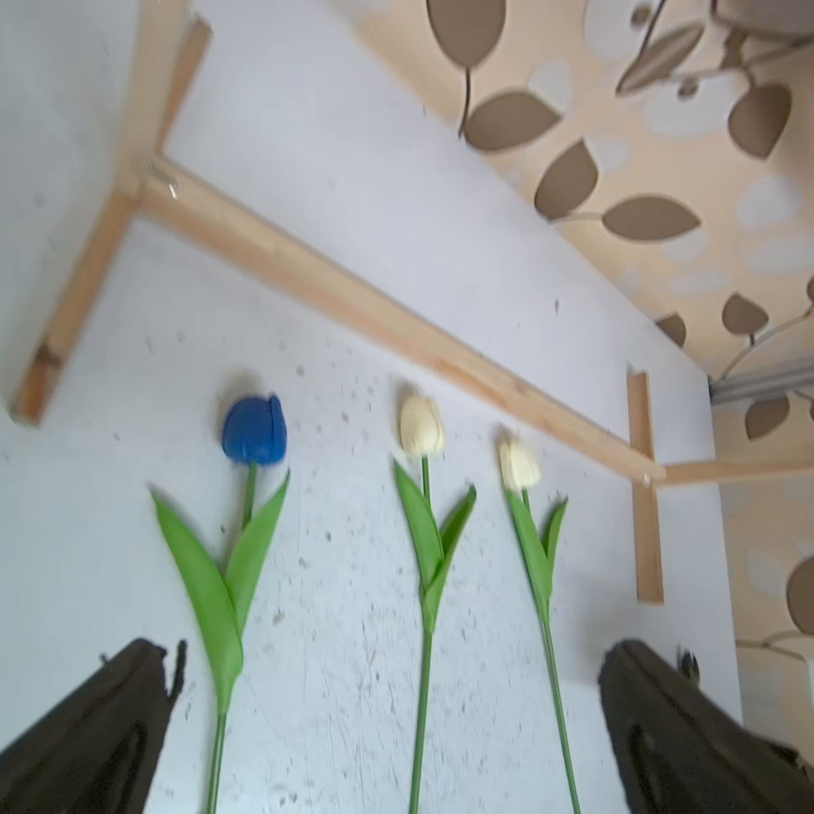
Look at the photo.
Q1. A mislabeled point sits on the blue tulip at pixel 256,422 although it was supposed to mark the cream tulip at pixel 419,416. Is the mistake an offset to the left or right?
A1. left

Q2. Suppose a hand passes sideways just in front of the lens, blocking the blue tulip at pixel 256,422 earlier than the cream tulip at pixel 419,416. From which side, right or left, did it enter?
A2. left

